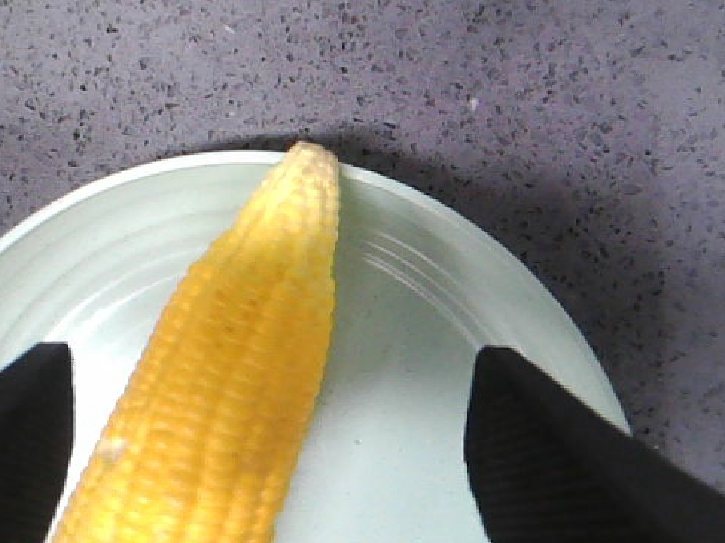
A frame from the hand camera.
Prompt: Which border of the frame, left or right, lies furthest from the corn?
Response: right

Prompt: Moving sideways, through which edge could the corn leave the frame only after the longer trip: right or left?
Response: right

